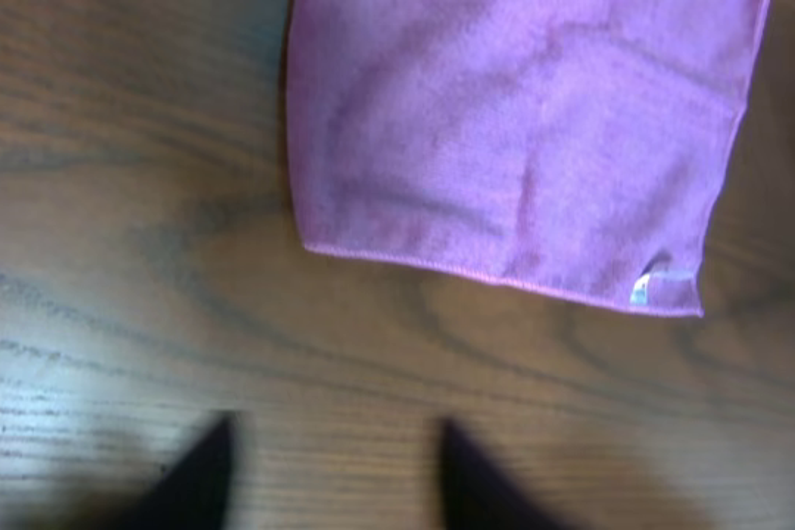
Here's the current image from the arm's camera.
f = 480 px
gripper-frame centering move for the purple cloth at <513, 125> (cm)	right: 9.0, up: 3.1
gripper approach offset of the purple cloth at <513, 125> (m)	0.171
